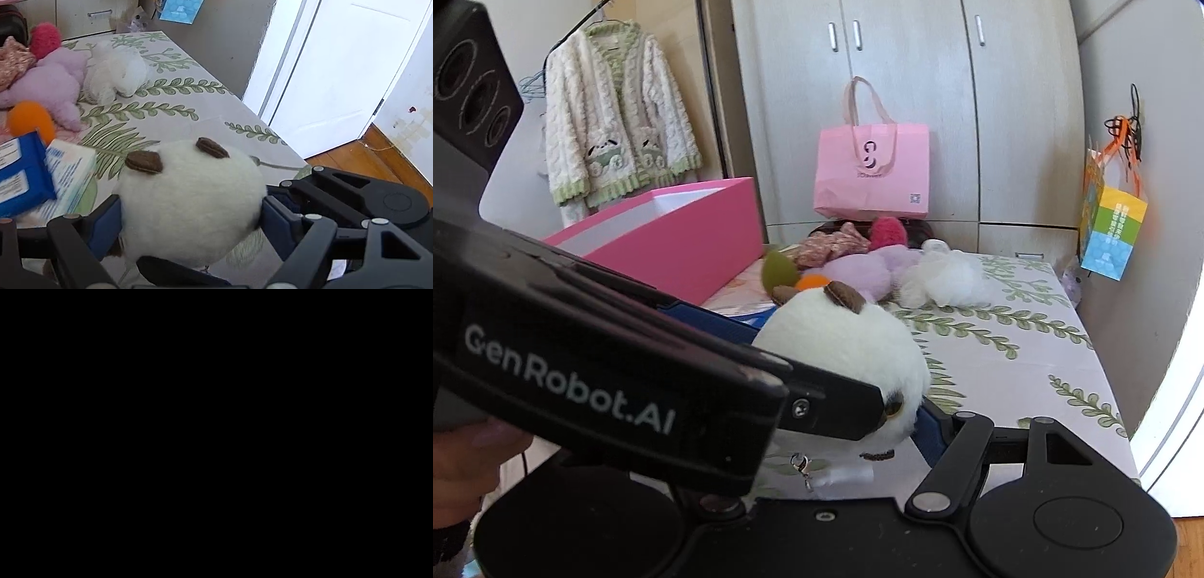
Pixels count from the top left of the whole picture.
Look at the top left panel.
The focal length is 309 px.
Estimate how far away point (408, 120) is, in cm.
122.3
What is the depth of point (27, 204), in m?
0.181
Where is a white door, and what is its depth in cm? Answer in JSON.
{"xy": [351, 12], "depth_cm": 75.1}
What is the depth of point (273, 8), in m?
0.645
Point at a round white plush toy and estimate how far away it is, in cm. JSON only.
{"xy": [192, 195], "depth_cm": 12.8}
